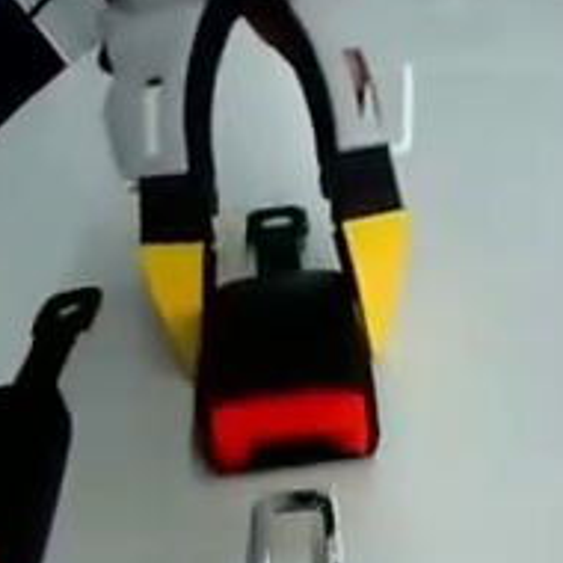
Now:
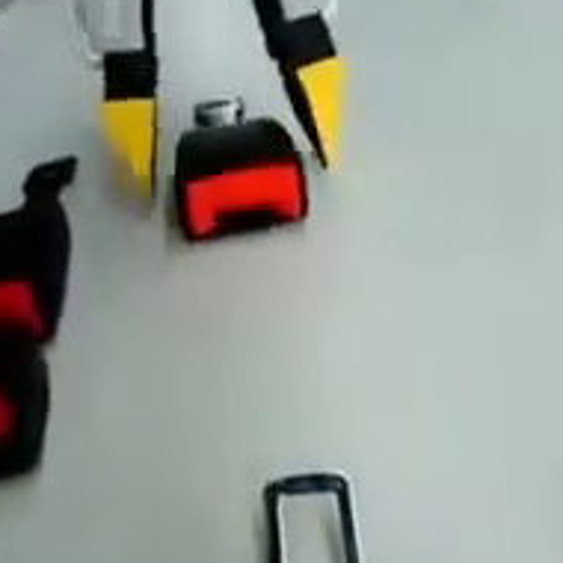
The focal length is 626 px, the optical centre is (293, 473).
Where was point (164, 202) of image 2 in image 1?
[187, 383]
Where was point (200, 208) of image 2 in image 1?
[227, 439]
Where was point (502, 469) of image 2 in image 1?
out of view
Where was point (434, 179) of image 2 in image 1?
[535, 371]
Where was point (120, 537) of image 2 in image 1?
out of view
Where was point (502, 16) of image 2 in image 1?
out of view
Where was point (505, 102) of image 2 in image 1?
out of view
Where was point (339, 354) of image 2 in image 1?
out of view
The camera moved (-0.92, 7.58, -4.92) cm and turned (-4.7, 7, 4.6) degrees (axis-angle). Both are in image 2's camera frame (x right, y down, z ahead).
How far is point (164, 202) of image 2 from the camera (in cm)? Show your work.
In image 1: (187, 383)
Lens distortion: too large to triangulate
Depth by eye ≈ 25.8 cm
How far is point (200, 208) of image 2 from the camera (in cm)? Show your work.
In image 1: (227, 439)
Lens distortion: too large to triangulate
Depth by eye ≈ 22.0 cm
